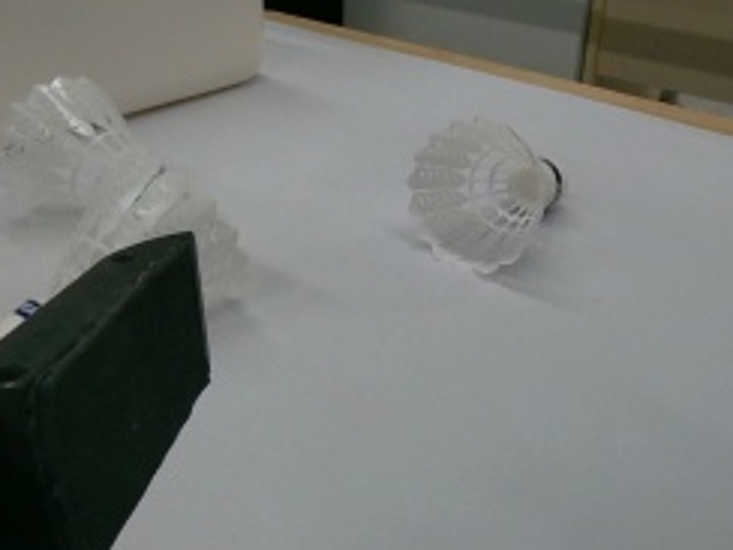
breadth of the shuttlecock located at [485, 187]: 5.7 cm
